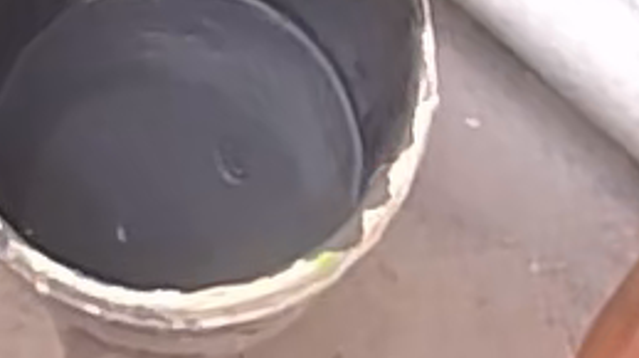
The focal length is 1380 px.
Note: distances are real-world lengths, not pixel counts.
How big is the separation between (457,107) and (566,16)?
8.7cm

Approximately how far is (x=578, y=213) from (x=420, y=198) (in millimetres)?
74

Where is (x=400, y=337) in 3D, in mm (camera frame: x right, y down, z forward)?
(35, 69, 620)

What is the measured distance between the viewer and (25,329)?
0.603 metres

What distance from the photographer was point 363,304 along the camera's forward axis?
0.618 meters

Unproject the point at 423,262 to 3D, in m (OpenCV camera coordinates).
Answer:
(0.046, 0.037, 0.625)

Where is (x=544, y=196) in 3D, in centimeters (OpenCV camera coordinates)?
(10.2, 0.8, 64.4)

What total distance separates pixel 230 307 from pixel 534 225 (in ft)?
0.787

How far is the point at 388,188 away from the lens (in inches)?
17.55

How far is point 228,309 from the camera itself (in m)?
0.438

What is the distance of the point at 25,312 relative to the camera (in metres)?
0.606

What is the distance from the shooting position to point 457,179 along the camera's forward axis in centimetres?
63.5

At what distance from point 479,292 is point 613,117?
0.336 feet

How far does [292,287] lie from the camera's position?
443mm

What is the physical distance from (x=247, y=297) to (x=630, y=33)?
0.220 meters

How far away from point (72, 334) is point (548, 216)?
22.1cm

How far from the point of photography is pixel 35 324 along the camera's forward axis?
60.4cm

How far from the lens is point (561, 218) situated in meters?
0.643
